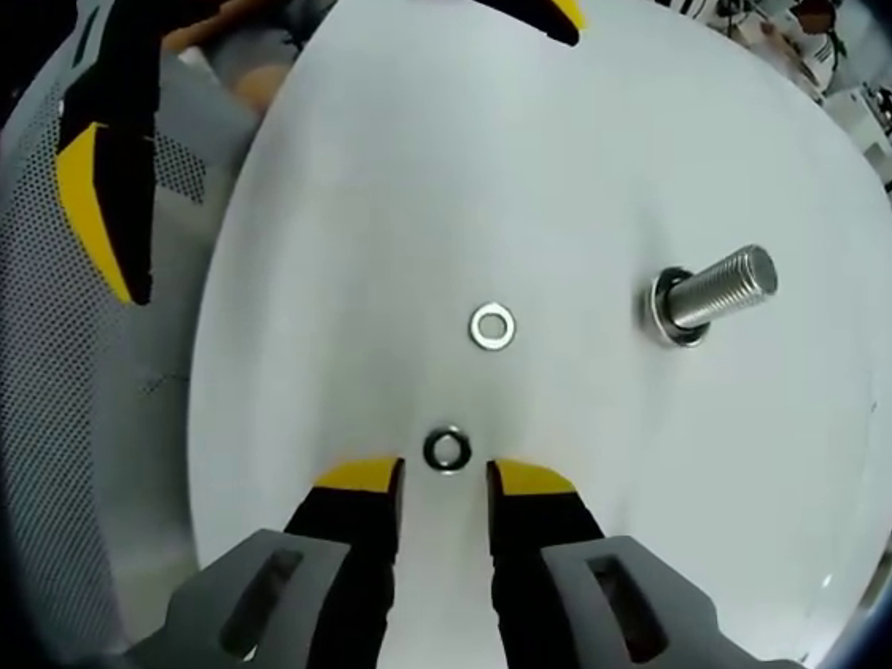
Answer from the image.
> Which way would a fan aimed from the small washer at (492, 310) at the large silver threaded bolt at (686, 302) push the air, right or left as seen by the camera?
right
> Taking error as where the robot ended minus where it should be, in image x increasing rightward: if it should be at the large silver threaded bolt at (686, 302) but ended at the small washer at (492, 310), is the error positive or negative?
negative
